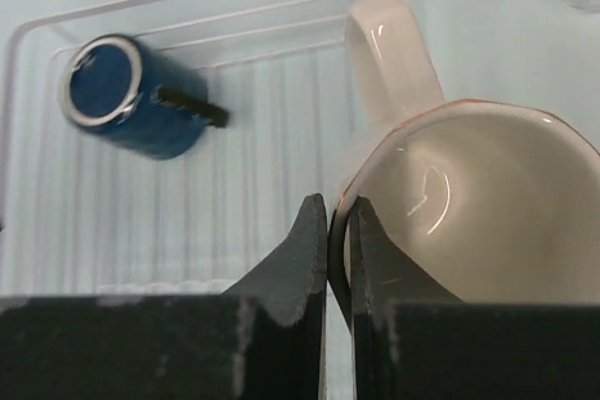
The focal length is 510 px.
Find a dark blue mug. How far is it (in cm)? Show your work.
Location: (129, 97)
Opposite edges: (118, 145), (167, 57)
Size in pixels = sqrt((167 - 118)**2 + (145 - 57)**2) = 101 px
Actual size ~ 7.9 cm
Distance = focal length * actual size / size in pixels = 510 * 7.9 / 101 = 39.9 cm
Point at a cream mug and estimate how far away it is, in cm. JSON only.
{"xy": [498, 200], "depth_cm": 17.2}
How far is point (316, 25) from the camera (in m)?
0.451
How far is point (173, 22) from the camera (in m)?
0.493
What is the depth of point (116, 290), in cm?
46.0
